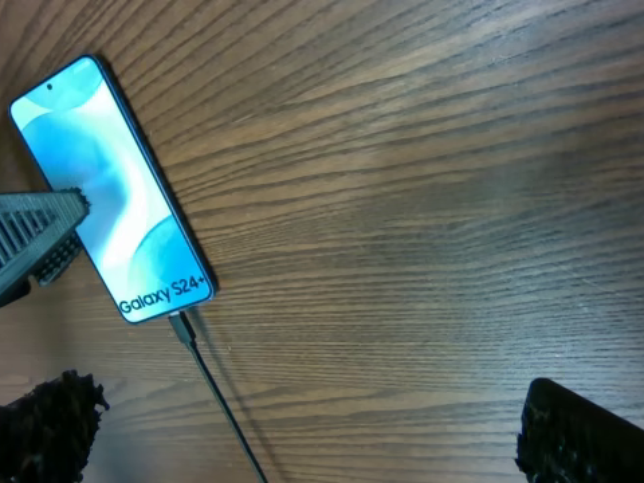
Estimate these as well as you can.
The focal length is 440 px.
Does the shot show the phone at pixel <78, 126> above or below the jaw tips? In the shot, the phone at pixel <78, 126> is above the jaw tips.
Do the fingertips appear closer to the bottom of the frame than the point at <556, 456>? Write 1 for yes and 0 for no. 0.
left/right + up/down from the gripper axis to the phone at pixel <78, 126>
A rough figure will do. Left 6 inches, up 1 inch.
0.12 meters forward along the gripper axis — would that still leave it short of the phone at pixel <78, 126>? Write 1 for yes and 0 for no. 1
